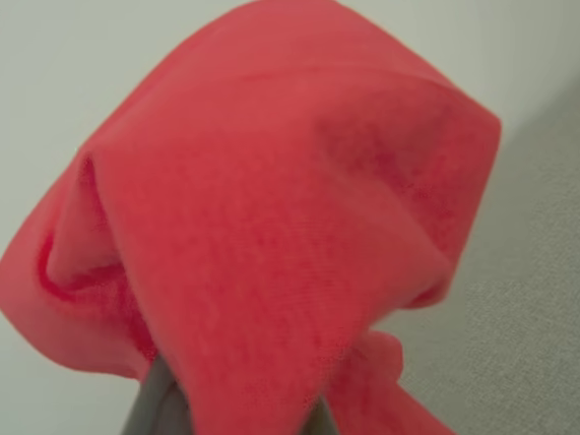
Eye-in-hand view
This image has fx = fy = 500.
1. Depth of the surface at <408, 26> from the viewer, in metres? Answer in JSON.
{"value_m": 0.485}
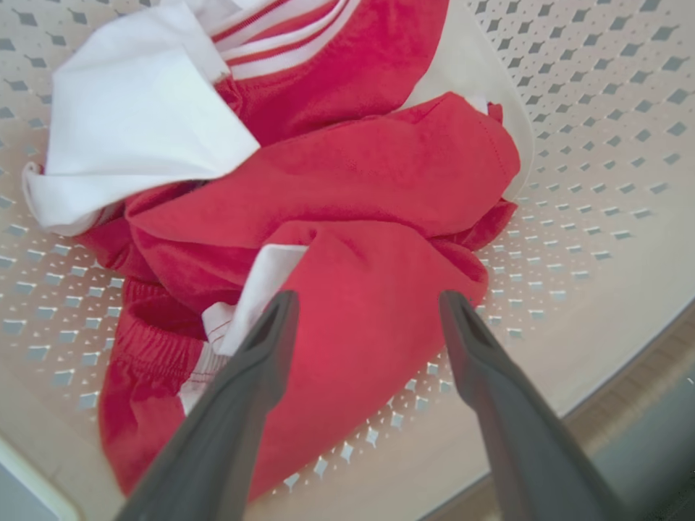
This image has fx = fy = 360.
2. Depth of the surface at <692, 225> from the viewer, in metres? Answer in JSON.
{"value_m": 0.112}
